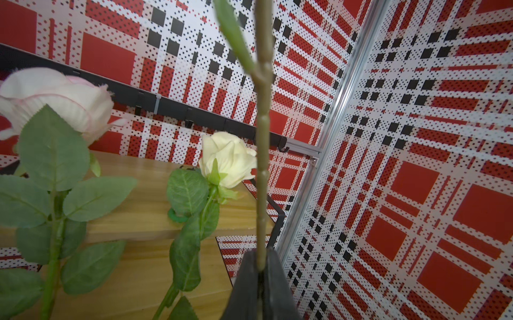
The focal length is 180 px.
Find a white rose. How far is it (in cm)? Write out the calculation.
Pixel: (225, 148)
Edge pixels: (224, 187), (231, 134)
Apparent size = sqrt((231 - 224)^2 + (187 - 134)^2) = 53 px
Real size: about 6.1 cm
Depth = focal length * real size / apparent size = 180 * 6.1 / 53 = 20.7 cm
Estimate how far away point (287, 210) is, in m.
0.66
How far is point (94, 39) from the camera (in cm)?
28.5
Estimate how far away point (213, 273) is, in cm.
36.8
